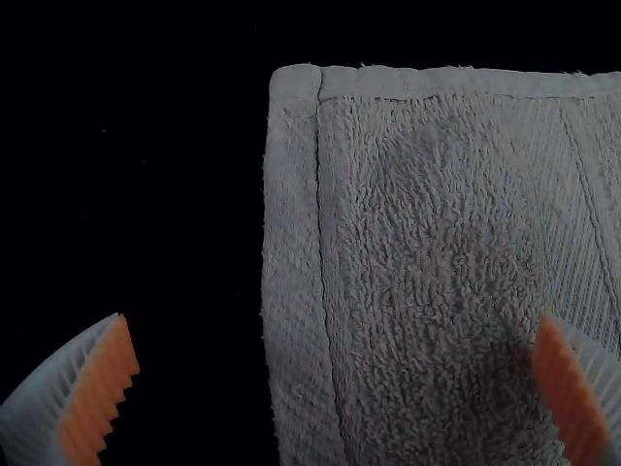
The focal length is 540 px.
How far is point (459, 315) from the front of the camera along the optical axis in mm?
122

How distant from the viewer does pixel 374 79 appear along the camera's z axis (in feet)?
0.462

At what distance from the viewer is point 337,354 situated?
4.64 inches

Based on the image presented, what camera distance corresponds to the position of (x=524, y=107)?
0.141 metres

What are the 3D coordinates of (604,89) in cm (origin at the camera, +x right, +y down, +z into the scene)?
(8.6, -4.9, 14.6)

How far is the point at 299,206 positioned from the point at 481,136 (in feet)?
0.171

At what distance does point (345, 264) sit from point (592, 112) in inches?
3.57

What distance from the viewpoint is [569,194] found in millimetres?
133

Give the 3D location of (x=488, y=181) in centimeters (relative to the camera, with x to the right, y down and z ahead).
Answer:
(3.8, -1.6, 13.2)

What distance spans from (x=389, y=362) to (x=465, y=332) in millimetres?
19

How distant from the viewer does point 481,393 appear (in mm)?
116

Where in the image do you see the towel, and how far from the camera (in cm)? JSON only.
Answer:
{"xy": [437, 243], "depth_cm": 12.7}

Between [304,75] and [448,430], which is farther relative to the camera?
[304,75]

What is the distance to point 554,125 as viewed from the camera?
0.140 m

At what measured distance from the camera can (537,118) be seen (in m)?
0.140

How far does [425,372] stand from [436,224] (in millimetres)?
36
